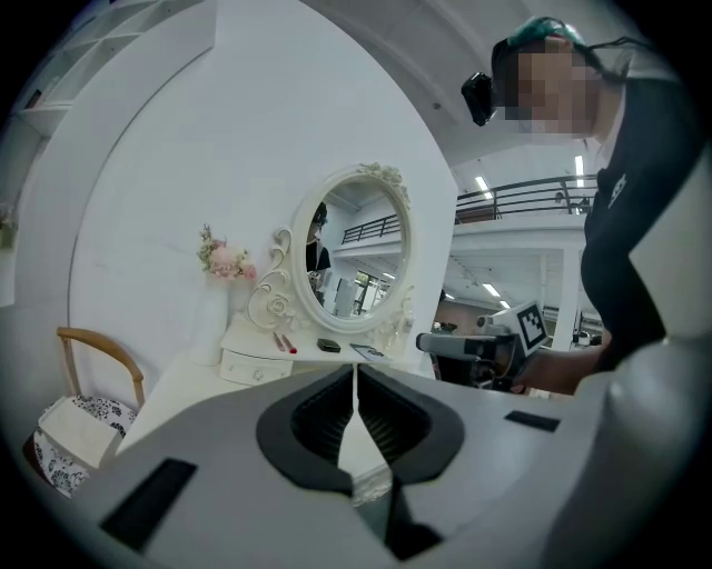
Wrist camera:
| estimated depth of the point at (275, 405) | 5.6 centimetres |
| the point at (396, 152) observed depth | 69.3 centimetres |
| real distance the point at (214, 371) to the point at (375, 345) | 58.5 centimetres |
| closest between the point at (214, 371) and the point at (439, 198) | the point at (214, 371) |
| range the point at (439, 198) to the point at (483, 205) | 280.8 centimetres |
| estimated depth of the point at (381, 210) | 70.2 centimetres |
